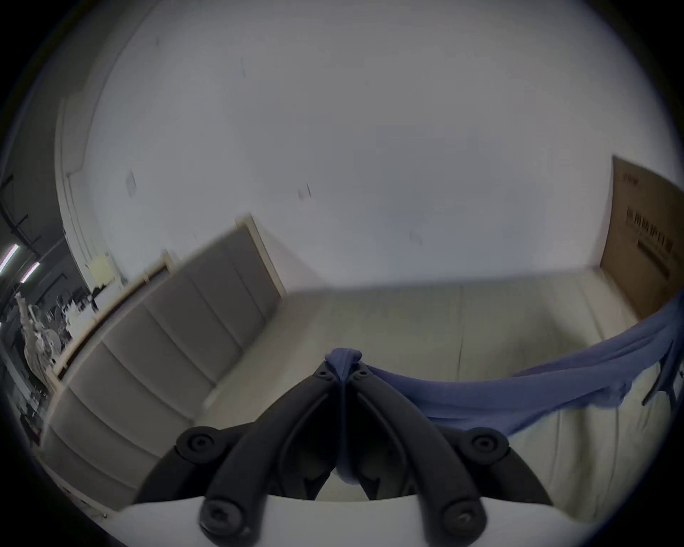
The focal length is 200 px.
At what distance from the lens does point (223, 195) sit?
71.0 cm

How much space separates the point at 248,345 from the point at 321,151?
680 millimetres

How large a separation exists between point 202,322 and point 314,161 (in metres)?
0.590

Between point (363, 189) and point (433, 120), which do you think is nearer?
point (433, 120)

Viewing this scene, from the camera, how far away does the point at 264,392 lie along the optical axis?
0.442m

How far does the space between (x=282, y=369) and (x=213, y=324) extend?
0.832 ft

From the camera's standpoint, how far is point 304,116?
48.5 centimetres

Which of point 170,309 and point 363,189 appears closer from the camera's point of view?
point 170,309

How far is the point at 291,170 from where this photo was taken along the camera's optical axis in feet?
1.959

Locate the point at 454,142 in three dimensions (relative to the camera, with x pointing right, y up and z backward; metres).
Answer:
(0.309, 0.365, -0.426)

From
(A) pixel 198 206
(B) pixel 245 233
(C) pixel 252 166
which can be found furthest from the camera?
(A) pixel 198 206

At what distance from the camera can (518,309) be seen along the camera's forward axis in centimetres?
42.3

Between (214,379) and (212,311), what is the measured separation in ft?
0.694

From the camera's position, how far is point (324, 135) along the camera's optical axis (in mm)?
511

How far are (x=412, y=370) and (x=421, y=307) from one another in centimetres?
21.5

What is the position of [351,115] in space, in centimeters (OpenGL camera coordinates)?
(2.6, 45.2, -45.9)

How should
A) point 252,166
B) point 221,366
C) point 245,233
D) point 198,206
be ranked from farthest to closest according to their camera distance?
point 198,206, point 245,233, point 252,166, point 221,366

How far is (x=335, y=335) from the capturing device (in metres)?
0.567

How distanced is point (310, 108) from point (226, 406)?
0.887 m

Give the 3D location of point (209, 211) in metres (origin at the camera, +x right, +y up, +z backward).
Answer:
(-0.610, 0.291, -0.775)

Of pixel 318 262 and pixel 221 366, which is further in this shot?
pixel 318 262

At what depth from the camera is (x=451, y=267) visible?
0.635 metres

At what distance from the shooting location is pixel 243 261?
2.197 ft
